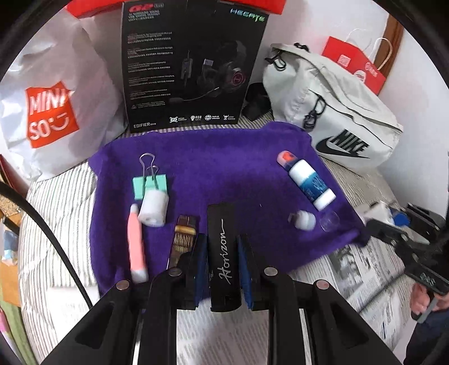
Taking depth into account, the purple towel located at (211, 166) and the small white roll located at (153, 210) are 11.1 centimetres apart.
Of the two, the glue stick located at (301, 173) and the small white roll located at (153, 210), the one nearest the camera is the small white roll.
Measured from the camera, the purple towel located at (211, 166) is 24.4 centimetres away.
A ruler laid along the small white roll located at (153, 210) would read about 4.0 centimetres.
